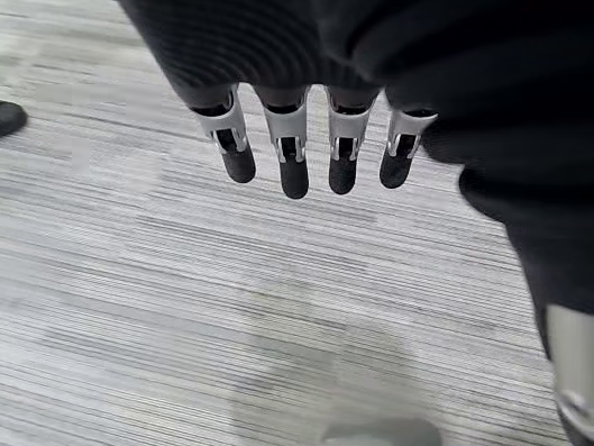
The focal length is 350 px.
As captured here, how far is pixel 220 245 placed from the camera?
61.8 centimetres

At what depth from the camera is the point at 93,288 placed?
59.3cm

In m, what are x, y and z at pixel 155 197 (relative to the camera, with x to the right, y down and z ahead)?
(-0.261, -0.048, 0.667)

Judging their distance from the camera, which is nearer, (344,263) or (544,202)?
(544,202)

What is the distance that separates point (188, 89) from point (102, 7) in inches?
42.69

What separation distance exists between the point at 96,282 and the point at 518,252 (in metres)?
0.653

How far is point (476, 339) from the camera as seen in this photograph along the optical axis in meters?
0.530

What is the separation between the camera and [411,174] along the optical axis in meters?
0.672

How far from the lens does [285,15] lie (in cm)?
6.8

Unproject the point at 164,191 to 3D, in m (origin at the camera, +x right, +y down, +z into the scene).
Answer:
(-0.247, -0.058, 0.671)

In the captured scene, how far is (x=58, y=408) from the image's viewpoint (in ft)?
1.691

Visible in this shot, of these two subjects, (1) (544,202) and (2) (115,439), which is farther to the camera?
(2) (115,439)

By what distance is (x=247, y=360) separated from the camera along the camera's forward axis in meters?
0.531

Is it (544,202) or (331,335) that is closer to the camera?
(544,202)

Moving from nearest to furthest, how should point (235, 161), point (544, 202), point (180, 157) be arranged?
point (544, 202), point (235, 161), point (180, 157)

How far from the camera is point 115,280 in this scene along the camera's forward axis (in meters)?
0.598

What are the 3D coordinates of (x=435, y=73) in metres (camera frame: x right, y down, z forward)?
(0.024, -0.026, 0.061)

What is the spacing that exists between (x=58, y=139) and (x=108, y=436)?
565 millimetres

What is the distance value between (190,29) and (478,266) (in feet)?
2.024

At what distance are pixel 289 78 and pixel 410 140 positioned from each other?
7.6 cm

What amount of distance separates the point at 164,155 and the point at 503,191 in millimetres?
719

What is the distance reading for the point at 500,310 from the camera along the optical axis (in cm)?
54.8

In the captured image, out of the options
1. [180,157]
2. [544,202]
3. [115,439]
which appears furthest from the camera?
[180,157]
